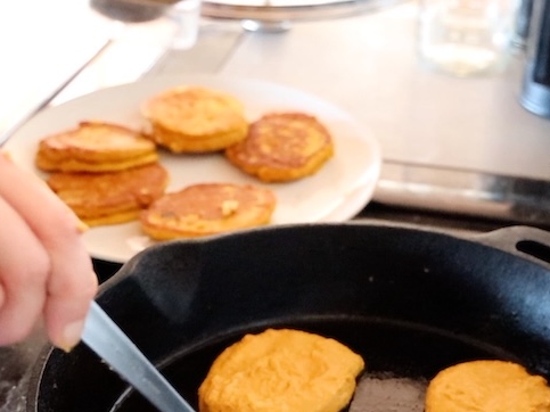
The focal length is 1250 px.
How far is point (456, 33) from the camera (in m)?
0.996
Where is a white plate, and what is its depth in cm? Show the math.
Position in the image: (190, 170)
Edges: (9, 140), (378, 164)
Span in the image = sqrt((378 - 9)^2 + (164 - 140)^2) = 370 px
True span: about 24.0 cm
Depth = focal length * true span / span in the image = 1250 * 24.0 / 370 = 81.1 cm
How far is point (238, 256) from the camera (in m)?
0.647
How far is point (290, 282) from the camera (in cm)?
67.2
